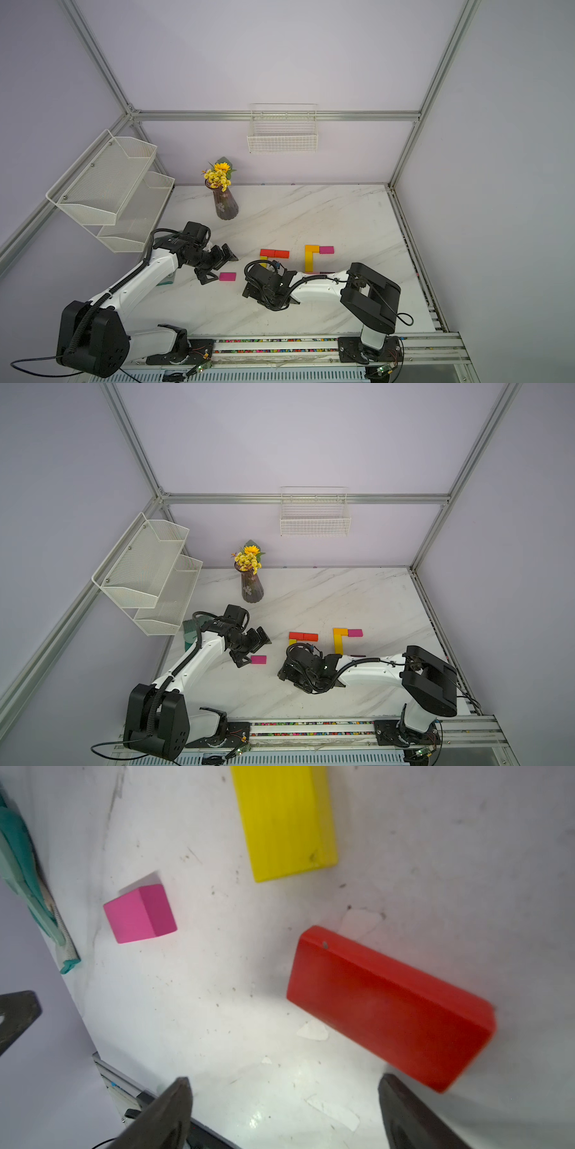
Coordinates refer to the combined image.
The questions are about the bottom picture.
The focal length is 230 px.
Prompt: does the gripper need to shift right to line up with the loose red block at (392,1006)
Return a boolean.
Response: true

